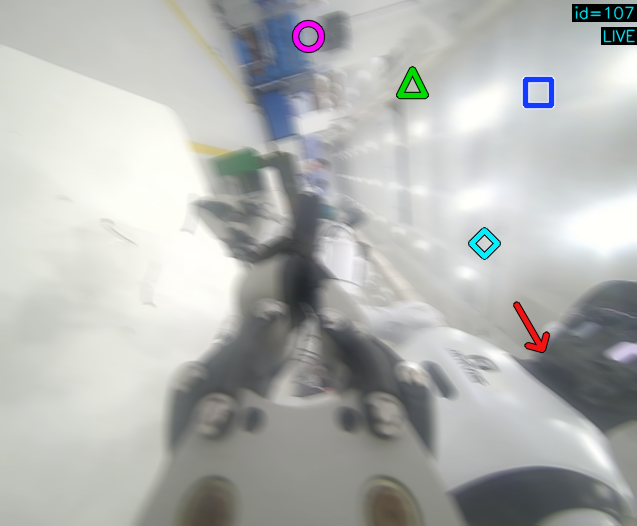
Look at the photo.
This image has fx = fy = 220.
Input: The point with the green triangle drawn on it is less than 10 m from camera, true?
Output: Yes
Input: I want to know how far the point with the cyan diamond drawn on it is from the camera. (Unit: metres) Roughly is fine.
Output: The distance from the camera to the point with the cyan diamond drawn on it is 4.4 m.
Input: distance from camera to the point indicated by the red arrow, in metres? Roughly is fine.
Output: The distance from the camera to the point indicated by the red arrow is 0.4 m.
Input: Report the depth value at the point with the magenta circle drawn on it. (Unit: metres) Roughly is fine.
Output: The estimated depth of the point with the magenta circle drawn on it from the camera is 4.4 m.
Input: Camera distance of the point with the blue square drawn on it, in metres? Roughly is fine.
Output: The camera sees the point with the blue square drawn on it at a depth of 3.2 m.
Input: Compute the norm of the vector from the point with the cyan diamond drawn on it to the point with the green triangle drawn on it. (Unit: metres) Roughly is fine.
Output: Measured in 3D, the distance from the point with the cyan diamond drawn on it to the point with the green triangle drawn on it is 4.0 m.
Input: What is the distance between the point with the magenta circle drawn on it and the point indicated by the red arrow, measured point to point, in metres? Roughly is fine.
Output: As the crow flies, the point with the magenta circle drawn on it to the point indicated by the red arrow is 6.2 m.
